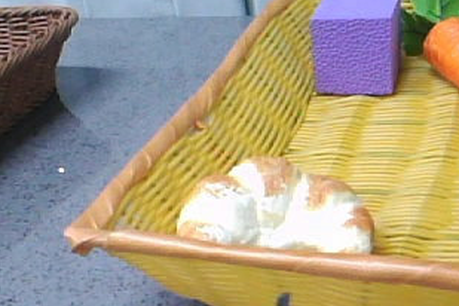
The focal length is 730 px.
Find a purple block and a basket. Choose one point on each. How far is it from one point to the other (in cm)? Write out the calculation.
Purple block: pixel (355, 24), depth ≈ 51.8 cm
Basket: pixel (447, 274), depth ≈ 27.7 cm
Difference in the image plane ≈ 14.6 cm
Depth difference = 51.8 - 27.7 = 24.1 cm
Distance = √(difference in the image plane² + depth difference²) = √(14.6² + 24.1²) = 28.2 cm
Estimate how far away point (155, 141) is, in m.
0.409
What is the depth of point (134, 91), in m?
0.649
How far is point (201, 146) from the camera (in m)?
0.440
